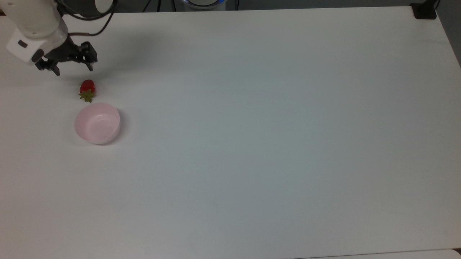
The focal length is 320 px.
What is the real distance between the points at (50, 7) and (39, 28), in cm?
5.1
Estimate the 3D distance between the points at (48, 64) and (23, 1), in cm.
27.0
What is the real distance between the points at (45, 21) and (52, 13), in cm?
2.7
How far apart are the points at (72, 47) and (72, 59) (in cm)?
4.7
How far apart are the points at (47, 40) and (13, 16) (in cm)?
8.4
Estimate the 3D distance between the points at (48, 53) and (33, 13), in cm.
14.5
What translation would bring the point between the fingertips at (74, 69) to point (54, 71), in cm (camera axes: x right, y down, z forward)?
-3.7, 1.1, -3.3
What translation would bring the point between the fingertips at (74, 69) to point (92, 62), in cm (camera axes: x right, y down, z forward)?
5.5, -1.6, -1.4
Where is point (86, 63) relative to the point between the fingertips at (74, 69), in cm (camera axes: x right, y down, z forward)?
5.1, -1.0, -3.8
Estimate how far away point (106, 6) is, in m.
0.65
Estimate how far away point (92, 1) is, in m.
0.62
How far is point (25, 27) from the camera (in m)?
0.64
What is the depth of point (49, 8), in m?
0.63
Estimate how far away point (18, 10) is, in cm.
58.7
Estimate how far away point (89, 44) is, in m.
0.81
